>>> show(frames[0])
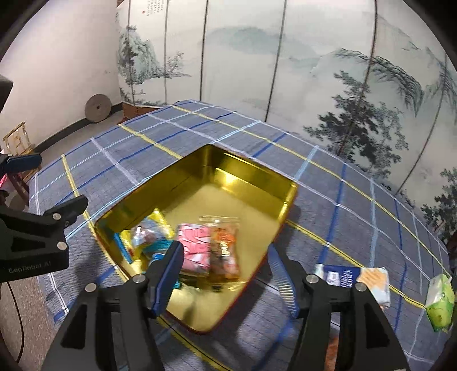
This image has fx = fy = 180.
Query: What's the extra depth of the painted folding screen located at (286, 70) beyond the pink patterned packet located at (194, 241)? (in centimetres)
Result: About 57.8 cm.
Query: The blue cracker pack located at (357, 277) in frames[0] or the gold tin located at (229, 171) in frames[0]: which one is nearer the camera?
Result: The blue cracker pack.
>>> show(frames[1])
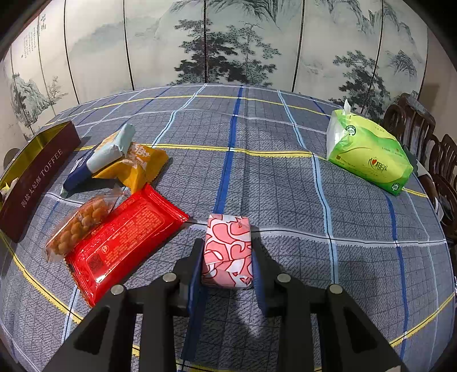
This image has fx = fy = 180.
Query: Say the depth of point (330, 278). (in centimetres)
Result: About 10.8 cm.
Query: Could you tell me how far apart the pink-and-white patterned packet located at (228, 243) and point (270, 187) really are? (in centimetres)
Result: About 8.3 cm.
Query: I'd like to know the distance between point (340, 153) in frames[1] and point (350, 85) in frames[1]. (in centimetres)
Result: About 97.8 cm.
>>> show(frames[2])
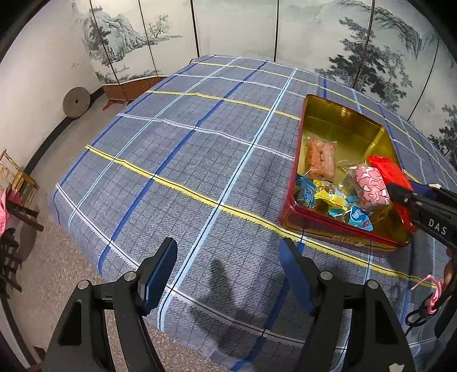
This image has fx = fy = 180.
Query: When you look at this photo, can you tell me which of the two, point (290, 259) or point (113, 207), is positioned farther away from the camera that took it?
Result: Point (113, 207).
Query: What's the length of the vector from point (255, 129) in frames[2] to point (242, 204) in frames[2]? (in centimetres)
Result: About 13.7 cm.
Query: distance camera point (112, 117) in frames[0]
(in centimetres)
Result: About 215.9 cm.
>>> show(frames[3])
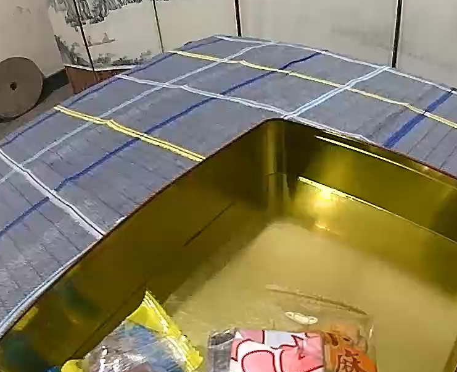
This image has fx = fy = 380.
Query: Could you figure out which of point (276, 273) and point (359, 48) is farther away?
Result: Point (359, 48).
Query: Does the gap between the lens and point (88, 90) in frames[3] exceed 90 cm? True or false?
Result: False.
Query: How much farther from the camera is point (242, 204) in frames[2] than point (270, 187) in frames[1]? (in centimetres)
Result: 3.4 cm.
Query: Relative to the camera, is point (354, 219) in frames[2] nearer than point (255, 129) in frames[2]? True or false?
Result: True.
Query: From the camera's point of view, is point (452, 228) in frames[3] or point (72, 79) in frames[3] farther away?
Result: Point (72, 79) in frames[3].
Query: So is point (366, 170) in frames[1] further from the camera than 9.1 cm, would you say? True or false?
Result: True.
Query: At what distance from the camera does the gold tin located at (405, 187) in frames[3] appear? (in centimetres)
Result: About 22.3 cm.
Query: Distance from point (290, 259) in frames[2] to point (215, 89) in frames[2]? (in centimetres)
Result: About 38.5 cm.
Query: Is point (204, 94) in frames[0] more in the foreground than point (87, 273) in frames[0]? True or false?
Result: False.
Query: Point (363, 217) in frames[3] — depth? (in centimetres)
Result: About 24.5 cm.
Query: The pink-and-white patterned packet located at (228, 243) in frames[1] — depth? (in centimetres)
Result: About 10.7 cm.
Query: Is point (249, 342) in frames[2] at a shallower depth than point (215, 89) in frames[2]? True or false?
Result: True.
